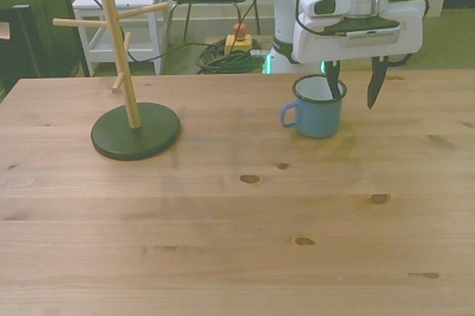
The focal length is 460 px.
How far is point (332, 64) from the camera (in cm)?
73.5
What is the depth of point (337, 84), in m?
0.75
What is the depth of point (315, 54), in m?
0.72
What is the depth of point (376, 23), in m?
0.70
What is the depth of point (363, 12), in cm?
66.0
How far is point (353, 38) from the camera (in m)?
0.71
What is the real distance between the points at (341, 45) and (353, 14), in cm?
6.1
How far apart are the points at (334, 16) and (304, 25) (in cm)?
4.5
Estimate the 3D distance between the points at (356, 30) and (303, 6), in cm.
9.1
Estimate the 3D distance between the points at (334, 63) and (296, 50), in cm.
7.0
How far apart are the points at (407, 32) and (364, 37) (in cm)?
6.5
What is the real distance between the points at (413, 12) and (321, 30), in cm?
13.8
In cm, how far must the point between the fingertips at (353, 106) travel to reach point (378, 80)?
6.4
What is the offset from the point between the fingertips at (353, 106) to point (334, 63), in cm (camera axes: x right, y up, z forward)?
-4.5, 6.8, -5.2
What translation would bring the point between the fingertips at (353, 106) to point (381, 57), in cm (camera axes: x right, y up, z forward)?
2.9, 7.7, -5.5
